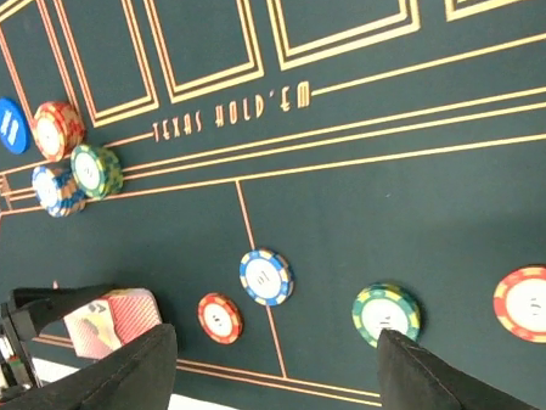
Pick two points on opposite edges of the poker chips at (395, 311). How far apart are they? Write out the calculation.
True span ~ 4.0 cm
Edge pixels: (353, 319), (419, 307)
Apparent span = sqrt((419 - 353)**2 + (319 - 307)**2) = 67 px
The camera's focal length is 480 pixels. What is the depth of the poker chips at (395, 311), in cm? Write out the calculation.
Depth = focal length * true span / apparent span = 480 * 4.0 / 67 = 28.7 cm
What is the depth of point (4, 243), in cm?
53.9
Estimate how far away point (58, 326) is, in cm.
54.1
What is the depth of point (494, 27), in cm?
20.0
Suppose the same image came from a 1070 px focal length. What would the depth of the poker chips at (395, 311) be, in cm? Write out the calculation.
Depth = focal length * true span / apparent span = 1070 * 4.0 / 67 = 63.9 cm
